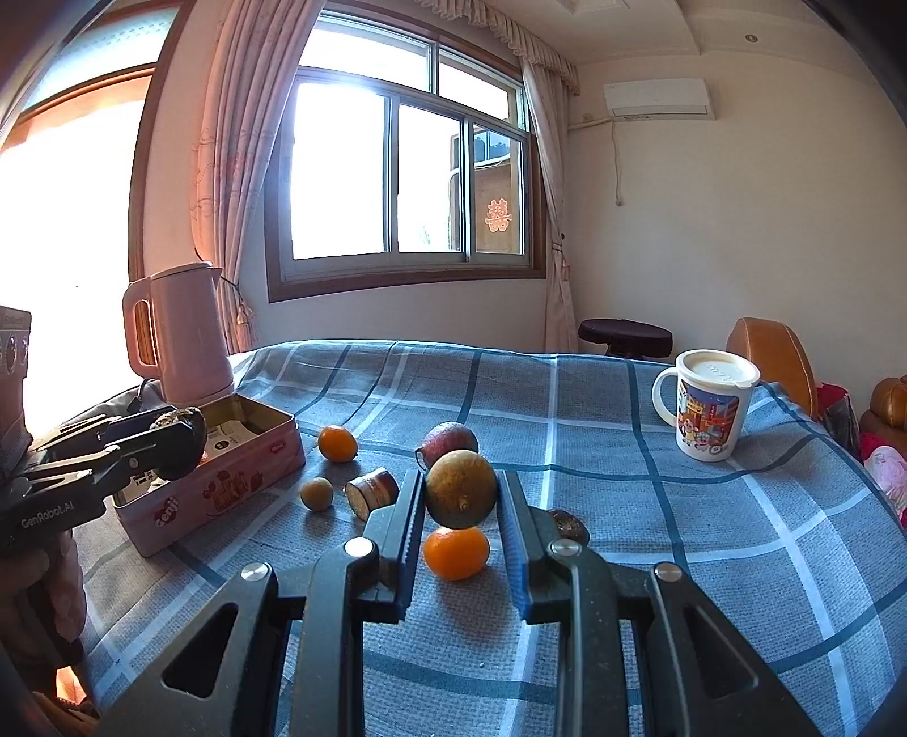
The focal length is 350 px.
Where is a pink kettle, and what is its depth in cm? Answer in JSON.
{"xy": [190, 364], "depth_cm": 44.1}
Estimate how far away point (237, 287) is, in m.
0.989
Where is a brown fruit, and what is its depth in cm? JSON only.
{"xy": [461, 485], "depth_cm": 11.0}
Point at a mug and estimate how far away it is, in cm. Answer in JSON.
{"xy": [716, 382], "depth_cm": 26.3}
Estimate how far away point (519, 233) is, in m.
2.234
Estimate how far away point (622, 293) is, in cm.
225.6
